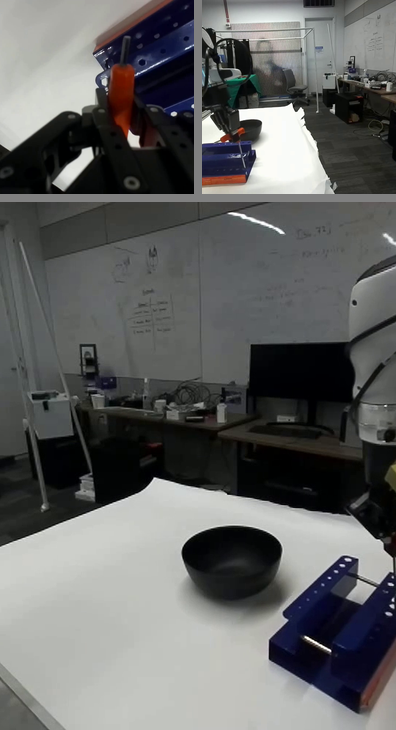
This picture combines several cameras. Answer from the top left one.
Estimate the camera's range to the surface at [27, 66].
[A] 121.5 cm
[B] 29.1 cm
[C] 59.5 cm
[B]
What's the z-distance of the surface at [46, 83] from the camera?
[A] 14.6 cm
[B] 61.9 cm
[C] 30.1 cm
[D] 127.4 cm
[C]
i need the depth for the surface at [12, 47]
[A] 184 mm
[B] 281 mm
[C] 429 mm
[B]
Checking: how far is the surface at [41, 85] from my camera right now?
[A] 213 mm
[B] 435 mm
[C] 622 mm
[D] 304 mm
[D]
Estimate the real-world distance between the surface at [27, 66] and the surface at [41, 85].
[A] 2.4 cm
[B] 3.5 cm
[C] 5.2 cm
[B]
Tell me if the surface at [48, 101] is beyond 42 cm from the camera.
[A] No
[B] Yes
[A]
